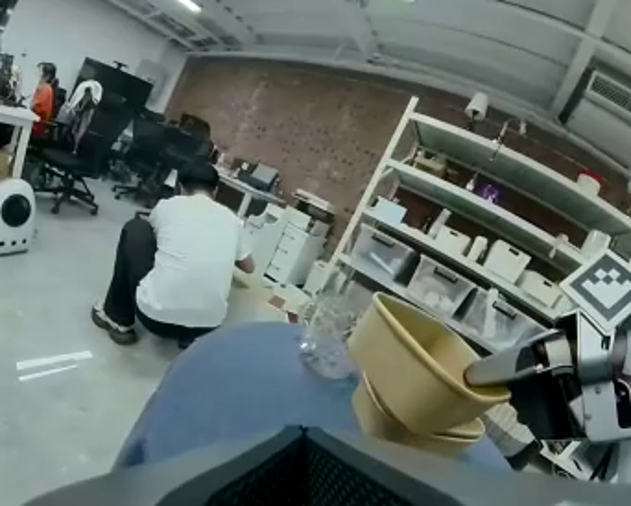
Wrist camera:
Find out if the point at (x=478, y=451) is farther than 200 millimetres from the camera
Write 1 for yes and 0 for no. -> 1
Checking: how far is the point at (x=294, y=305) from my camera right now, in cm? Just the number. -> 209.5
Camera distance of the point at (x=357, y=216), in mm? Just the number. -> 2200
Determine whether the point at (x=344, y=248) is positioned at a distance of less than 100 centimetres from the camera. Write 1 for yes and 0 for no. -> 0
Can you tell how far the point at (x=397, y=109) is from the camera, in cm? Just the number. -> 275.2
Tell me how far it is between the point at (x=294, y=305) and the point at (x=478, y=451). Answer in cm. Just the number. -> 183.6
